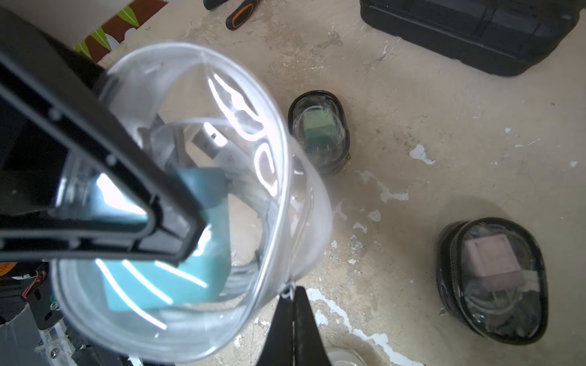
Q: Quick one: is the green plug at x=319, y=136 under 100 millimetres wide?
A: Yes.
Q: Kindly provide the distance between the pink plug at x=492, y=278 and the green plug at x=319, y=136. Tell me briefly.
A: Approximately 216 millimetres.
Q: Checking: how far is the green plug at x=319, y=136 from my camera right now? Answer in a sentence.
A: It's about 256 millimetres away.
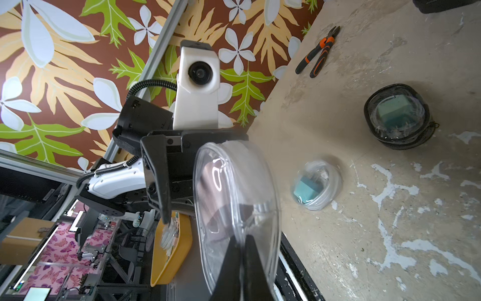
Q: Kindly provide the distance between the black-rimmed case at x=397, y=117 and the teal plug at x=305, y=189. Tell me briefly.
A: Approximately 193 millimetres.
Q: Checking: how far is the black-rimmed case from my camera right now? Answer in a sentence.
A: It's about 275 millimetres away.
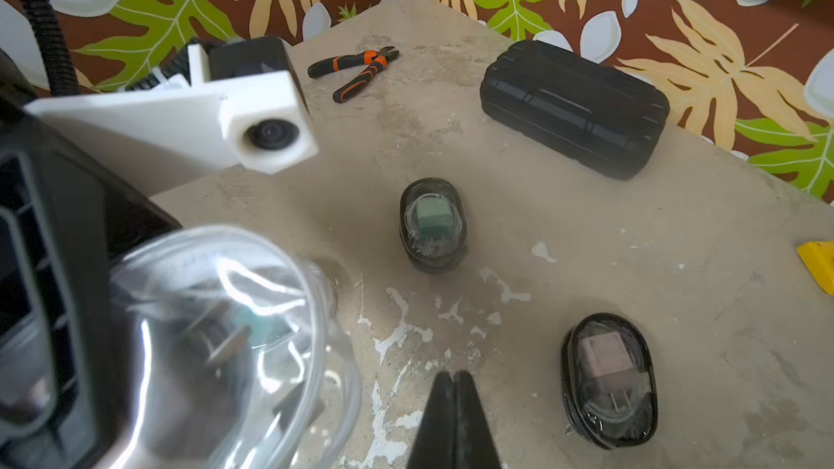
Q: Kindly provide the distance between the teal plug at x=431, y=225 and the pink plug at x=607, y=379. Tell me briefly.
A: Approximately 220 millimetres.
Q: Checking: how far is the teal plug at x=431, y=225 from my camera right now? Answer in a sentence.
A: It's about 393 millimetres away.
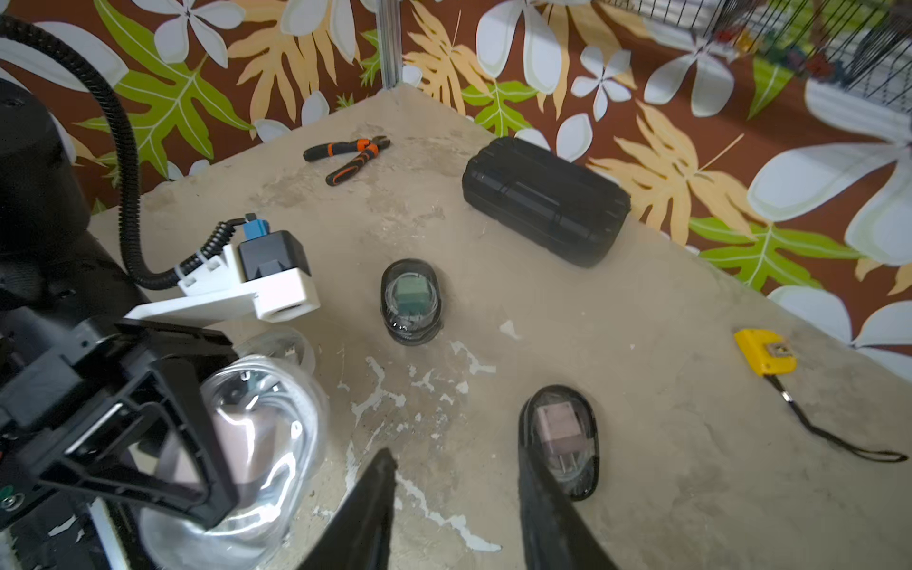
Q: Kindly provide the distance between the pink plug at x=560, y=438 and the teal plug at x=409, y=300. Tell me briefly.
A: Approximately 220 millimetres.
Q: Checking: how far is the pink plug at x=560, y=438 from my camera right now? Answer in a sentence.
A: It's about 326 millimetres away.
